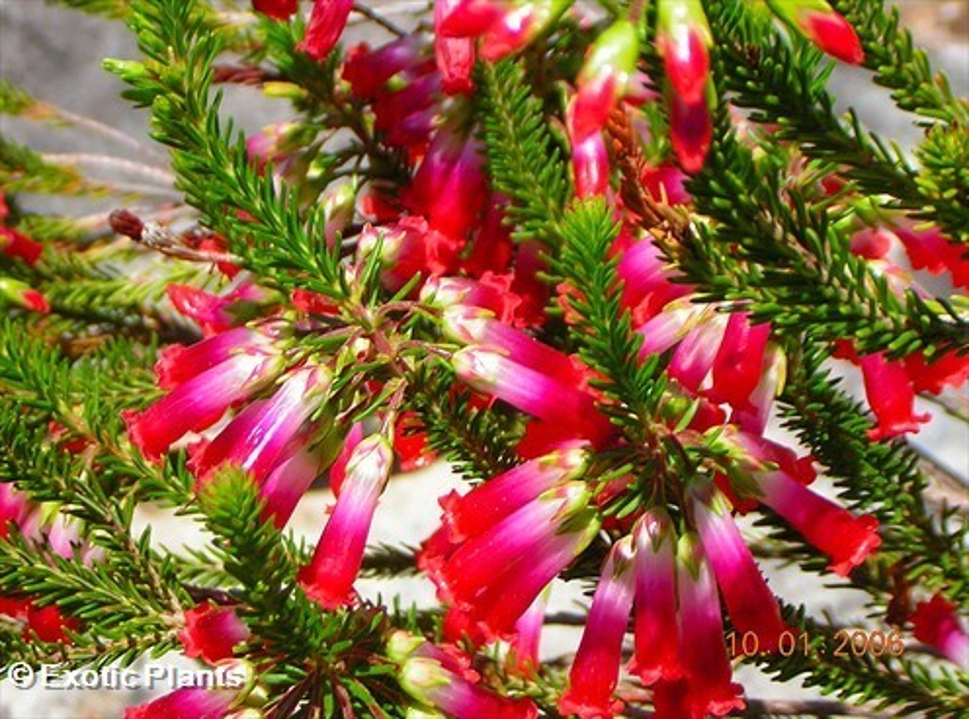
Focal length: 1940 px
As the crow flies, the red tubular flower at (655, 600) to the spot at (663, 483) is 1.7 cm.
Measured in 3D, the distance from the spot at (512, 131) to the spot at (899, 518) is 8.5 cm.
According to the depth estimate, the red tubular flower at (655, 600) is 26.8 cm from the camera.
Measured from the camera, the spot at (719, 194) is 23.8 cm away.
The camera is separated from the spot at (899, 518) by 30.2 cm.
